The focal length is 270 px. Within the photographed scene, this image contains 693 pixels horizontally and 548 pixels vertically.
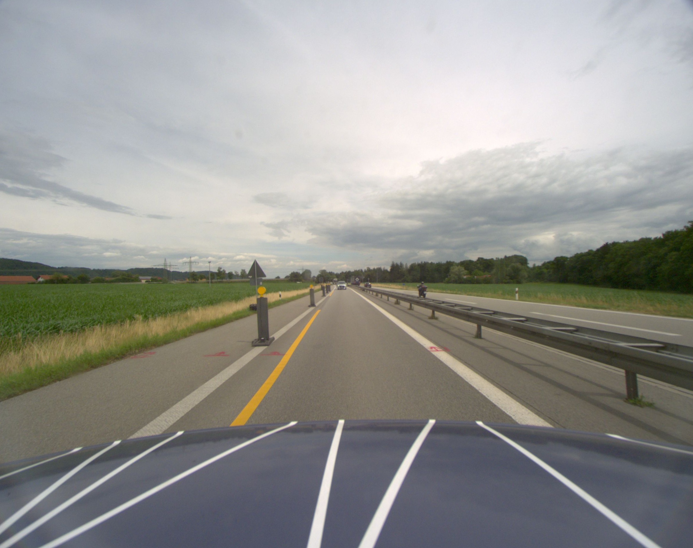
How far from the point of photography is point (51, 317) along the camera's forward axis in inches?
883

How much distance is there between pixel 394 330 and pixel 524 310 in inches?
435

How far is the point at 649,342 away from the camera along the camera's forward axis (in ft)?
25.5

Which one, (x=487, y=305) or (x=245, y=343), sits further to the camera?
(x=487, y=305)

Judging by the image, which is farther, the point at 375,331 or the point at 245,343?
the point at 375,331

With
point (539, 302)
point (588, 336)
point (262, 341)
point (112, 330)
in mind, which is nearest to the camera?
point (262, 341)

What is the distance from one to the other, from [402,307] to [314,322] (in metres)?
8.36

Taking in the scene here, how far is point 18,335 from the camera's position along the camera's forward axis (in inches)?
571

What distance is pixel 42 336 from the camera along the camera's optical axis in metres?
15.0

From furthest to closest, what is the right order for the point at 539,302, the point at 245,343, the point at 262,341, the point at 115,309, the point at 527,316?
the point at 115,309
the point at 539,302
the point at 527,316
the point at 245,343
the point at 262,341

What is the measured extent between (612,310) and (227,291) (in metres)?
63.9

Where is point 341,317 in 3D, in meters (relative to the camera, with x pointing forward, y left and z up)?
(12.58, 0.27, -2.06)

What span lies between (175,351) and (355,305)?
42.1 ft

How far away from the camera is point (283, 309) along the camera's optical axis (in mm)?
17538

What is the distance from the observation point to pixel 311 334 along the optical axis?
28.4ft

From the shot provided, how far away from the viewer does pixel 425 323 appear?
35.6 ft

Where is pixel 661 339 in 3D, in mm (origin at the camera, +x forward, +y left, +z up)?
(8006, -9282, -1926)

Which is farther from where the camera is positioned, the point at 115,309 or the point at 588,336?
the point at 115,309

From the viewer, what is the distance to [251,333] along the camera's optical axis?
9144 mm

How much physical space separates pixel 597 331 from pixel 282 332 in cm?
1089

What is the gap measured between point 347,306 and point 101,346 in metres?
13.0

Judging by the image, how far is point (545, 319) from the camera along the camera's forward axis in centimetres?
1214

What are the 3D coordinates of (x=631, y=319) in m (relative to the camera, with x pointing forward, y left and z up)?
(11.93, -12.50, -1.99)
